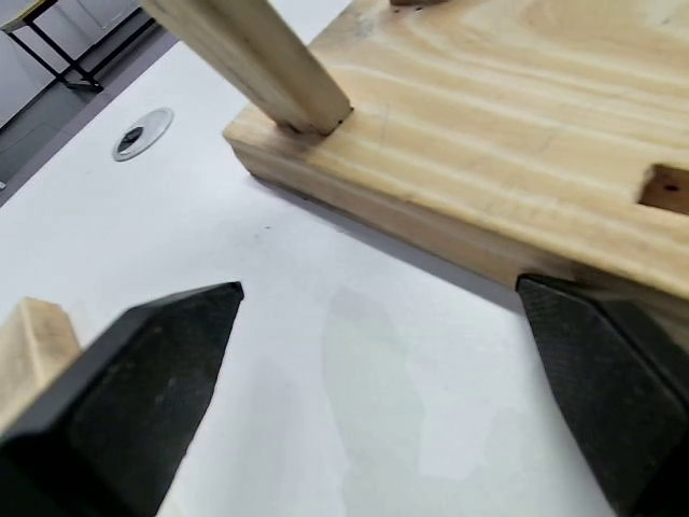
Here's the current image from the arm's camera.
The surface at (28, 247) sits 0.253 metres from the camera.
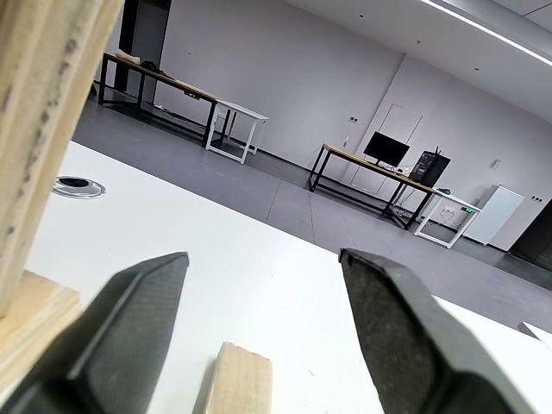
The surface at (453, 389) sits 0.052 metres from the camera.
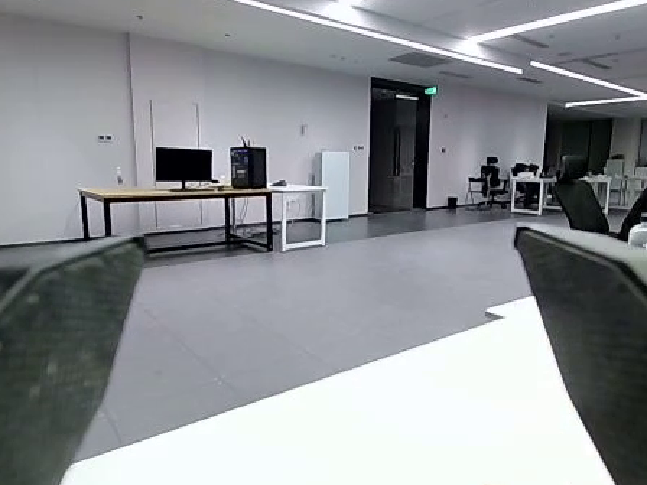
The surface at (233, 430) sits 0.496 metres from the camera.
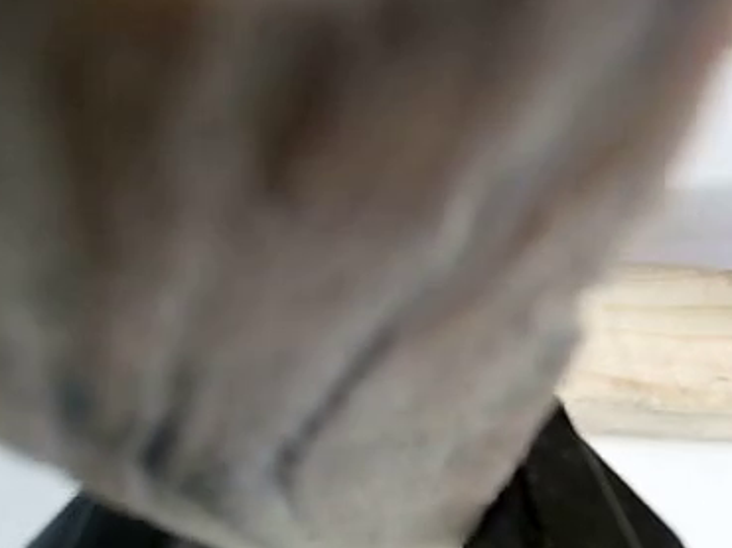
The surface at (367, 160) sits 0.039 metres from the camera.
